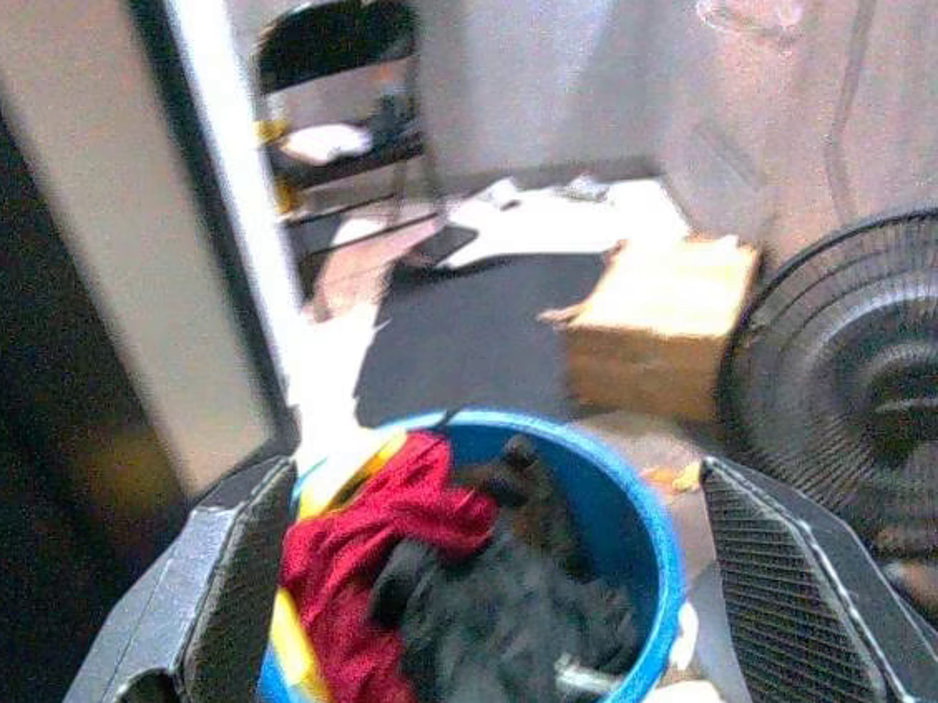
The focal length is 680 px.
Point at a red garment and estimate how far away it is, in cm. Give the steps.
Position in the image: (334, 557)
Endpoints: (330, 692), (426, 433)
Size in the image = √((426 - 330)² + (692 - 433)²) = 276 px
True size ≈ 20.4 cm
Distance = focal length × true size / size in the image = 680 × 20.4 / 276 = 50.3 cm
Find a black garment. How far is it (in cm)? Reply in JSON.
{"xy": [490, 622], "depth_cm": 53.9}
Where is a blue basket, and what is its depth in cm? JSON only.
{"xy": [626, 530], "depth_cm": 52.5}
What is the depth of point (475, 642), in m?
0.532
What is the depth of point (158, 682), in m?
0.068
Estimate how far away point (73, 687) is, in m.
0.068
